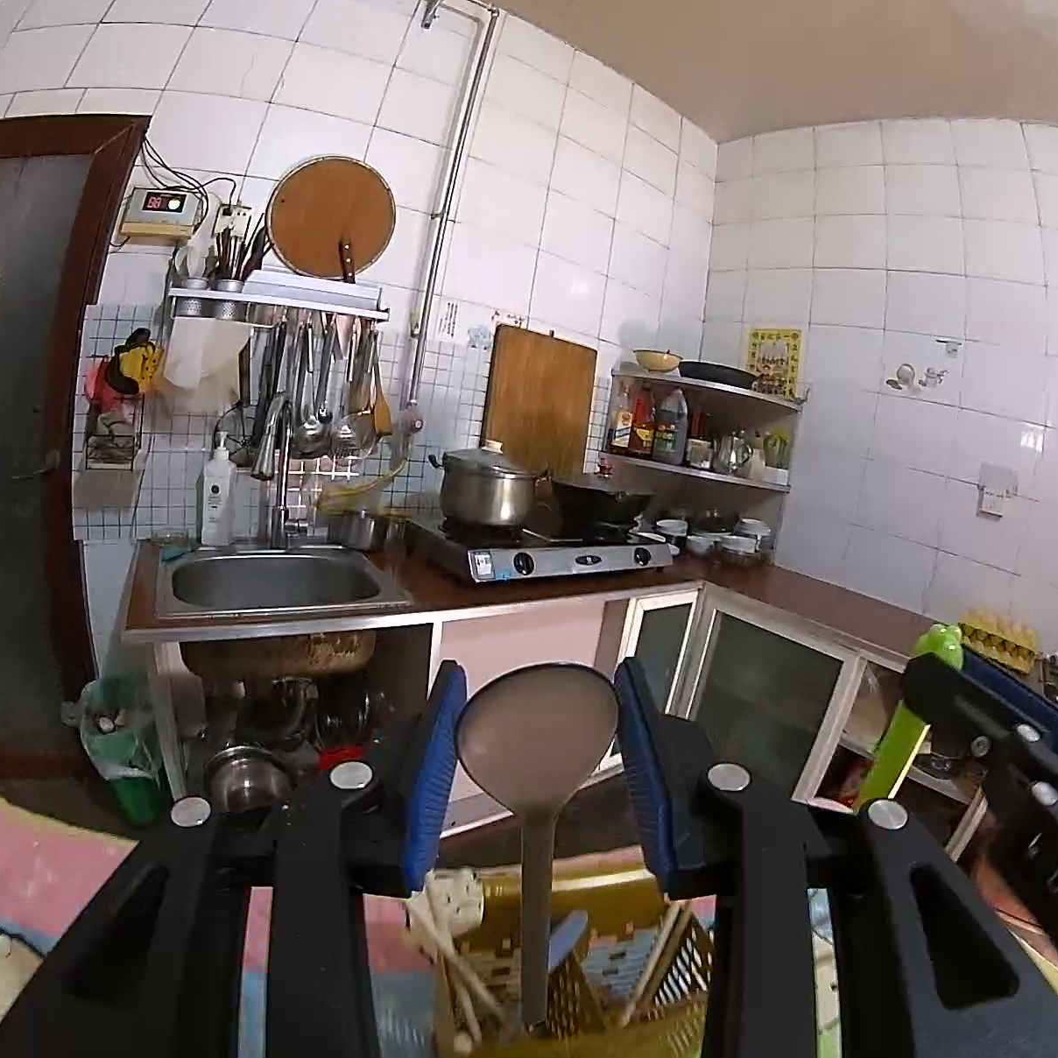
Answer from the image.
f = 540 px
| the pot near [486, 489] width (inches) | 9.3 |
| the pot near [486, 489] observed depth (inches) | 50.6 |
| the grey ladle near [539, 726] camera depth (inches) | 4.3 |
